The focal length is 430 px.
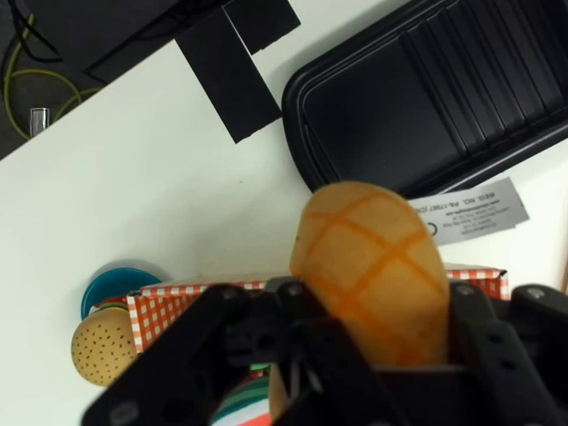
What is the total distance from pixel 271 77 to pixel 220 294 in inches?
11.74

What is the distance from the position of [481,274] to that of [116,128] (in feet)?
1.080

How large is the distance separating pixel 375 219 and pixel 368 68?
0.876 feet

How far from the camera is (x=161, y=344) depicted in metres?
0.102

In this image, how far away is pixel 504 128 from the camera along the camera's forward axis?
14.59 inches

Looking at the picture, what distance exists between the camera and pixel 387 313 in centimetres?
12.0

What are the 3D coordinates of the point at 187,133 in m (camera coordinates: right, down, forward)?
(-0.088, -0.073, 0.396)

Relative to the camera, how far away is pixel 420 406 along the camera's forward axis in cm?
8.6

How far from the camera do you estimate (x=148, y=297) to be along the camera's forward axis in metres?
0.324

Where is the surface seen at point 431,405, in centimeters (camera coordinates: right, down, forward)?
(2.9, 3.8, 8.7)

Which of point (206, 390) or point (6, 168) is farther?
point (6, 168)

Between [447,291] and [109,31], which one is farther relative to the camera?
[109,31]

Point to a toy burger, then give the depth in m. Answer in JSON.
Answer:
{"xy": [103, 348], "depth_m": 0.361}

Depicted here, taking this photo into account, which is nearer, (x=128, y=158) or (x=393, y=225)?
(x=393, y=225)

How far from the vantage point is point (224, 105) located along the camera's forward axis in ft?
1.280

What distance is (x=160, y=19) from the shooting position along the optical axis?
16.41 inches

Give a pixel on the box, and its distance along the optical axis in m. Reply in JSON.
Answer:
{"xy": [144, 322], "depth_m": 0.330}

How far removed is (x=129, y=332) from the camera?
366mm

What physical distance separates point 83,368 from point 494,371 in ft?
1.196
